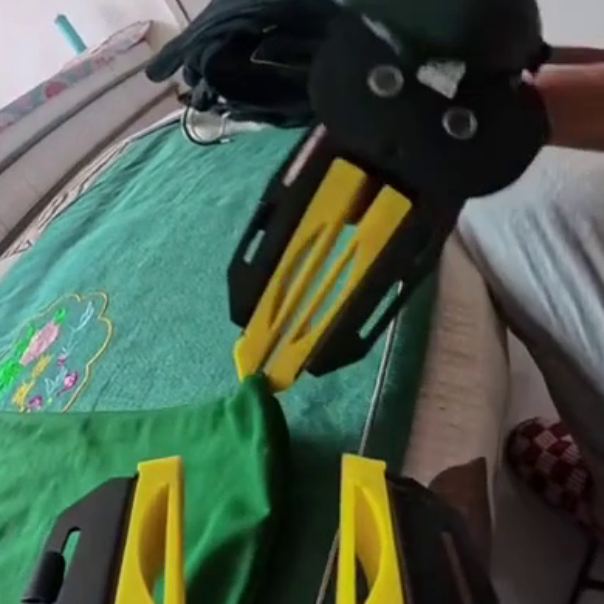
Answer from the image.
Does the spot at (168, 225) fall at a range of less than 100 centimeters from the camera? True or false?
True
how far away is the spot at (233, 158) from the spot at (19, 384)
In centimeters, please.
~44.5 centimeters
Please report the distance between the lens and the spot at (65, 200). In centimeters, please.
~101.6 centimeters
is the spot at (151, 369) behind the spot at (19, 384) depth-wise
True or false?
False
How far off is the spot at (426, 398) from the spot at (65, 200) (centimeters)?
~105.3 centimeters
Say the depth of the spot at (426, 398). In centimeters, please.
~25.7 centimeters
